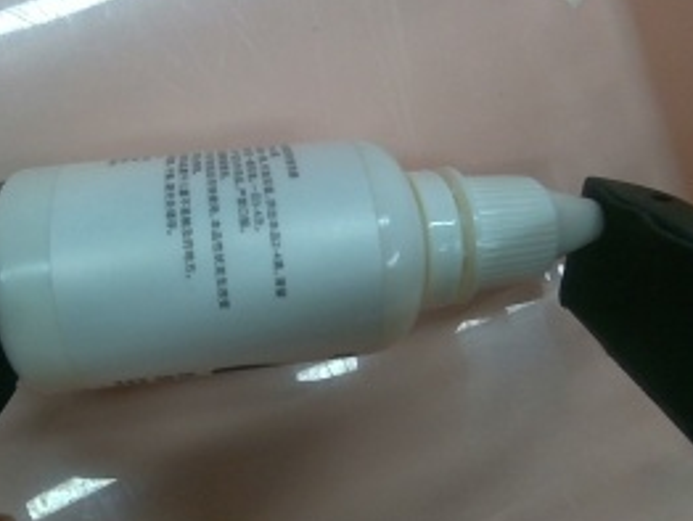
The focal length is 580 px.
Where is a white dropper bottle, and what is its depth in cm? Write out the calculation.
Position in the image: (265, 255)
Opposite edges: (284, 146), (307, 357)
Size in pixels = sqrt((307 - 284)^2 + (357 - 146)^2) = 212 px
Real size ≈ 2.7 cm
Distance from the camera = focal length * real size / size in pixels = 580 * 2.7 / 212 = 7.4 cm
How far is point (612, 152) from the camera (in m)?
0.103
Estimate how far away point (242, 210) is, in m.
0.075
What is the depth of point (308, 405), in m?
0.104
